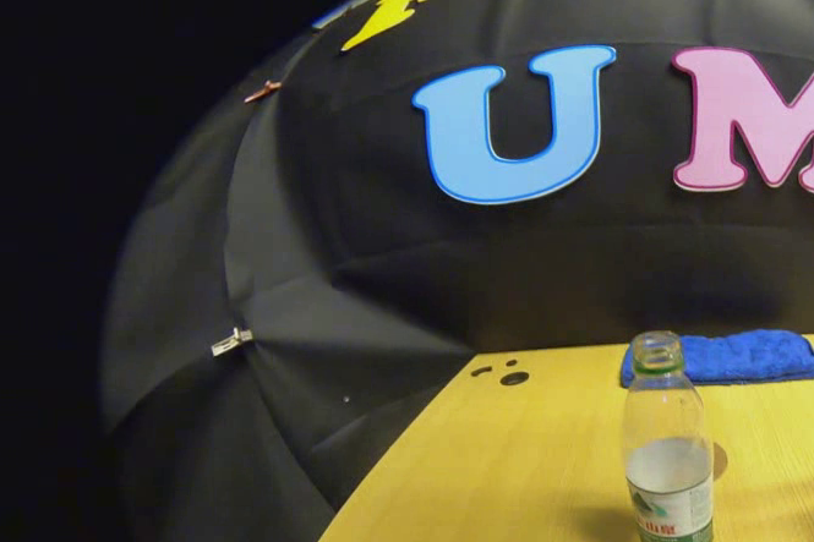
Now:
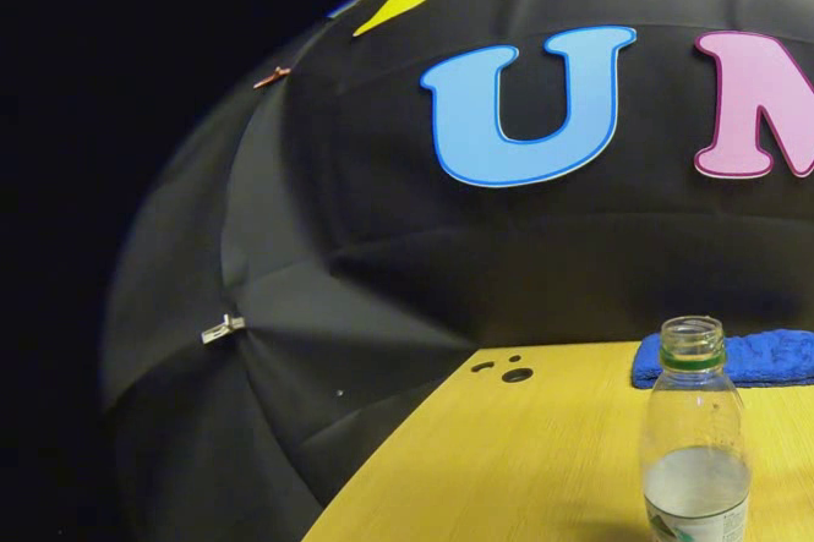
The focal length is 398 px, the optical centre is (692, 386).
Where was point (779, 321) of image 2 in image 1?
[758, 322]
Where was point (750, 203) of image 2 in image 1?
[727, 213]
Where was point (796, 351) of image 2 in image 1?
[773, 350]
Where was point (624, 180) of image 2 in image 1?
[608, 195]
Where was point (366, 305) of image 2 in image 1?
[369, 315]
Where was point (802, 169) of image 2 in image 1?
[774, 179]
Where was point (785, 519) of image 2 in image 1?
[757, 505]
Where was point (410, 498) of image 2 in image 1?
[422, 493]
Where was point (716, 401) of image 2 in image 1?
[682, 398]
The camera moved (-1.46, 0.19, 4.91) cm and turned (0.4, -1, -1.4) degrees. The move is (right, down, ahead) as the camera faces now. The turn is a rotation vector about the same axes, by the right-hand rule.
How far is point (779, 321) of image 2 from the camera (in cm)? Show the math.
Match in image 1: (758, 322)
Lens distortion: too large to triangulate
Depth by eye ≈ 69.6 cm
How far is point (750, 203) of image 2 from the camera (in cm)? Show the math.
Match in image 1: (727, 213)
Lens distortion: too large to triangulate
Depth by eye ≈ 54.8 cm
